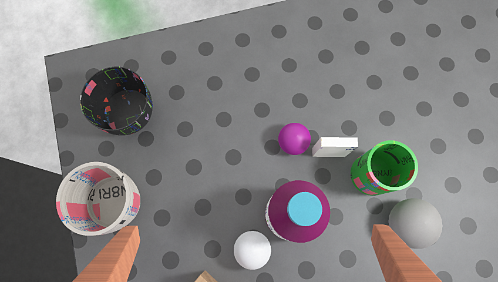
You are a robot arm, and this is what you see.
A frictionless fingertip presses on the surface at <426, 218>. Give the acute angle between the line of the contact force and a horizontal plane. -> around 80°
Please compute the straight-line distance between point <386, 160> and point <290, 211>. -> around 19.3 centimetres
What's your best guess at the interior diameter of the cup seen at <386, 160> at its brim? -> around 4.7 centimetres
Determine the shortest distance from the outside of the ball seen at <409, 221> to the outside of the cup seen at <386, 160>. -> around 1.6 centimetres
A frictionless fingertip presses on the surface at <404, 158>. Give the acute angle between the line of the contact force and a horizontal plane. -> around 0°
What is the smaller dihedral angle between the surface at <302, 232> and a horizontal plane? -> around 56°
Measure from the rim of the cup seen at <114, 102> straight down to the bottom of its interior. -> around 5.2 centimetres
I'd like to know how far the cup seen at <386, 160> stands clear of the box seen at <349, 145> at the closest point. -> around 1.2 centimetres
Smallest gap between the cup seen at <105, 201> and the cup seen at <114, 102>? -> around 3.9 centimetres
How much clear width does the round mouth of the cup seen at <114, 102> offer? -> around 7.5 centimetres
